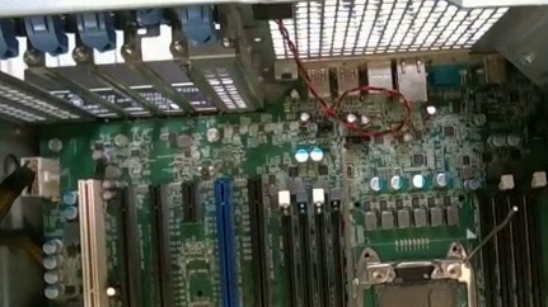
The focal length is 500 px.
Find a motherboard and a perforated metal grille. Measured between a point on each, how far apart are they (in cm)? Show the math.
Motherboard: pixel (210, 240), depth ≈ 31.8 cm
Perforated metal grille: pixel (380, 24), depth ≈ 23.7 cm
Gap across the image ≈ 14.6 cm
Depth gap = 31.8 - 23.7 = 8.1 cm
Straight-line distance = √(gap across the image² + depth gap²) = √(14.6² + 8.1²) = 16.7 cm
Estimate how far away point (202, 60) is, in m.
0.212
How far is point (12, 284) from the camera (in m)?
0.291
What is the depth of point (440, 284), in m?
0.316
